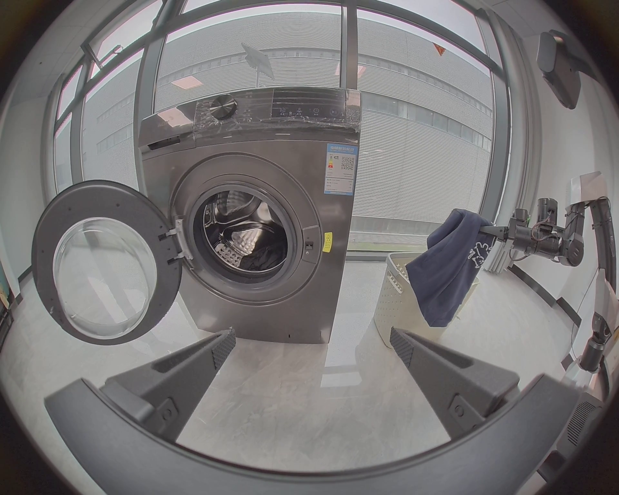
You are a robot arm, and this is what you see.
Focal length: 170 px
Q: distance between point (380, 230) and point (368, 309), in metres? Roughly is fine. approx. 0.68 m
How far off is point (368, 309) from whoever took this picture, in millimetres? approx. 835 mm
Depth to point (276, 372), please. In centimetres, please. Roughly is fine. approx. 52 cm
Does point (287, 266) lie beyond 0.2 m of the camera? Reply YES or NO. YES
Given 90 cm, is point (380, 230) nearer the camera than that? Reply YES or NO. NO
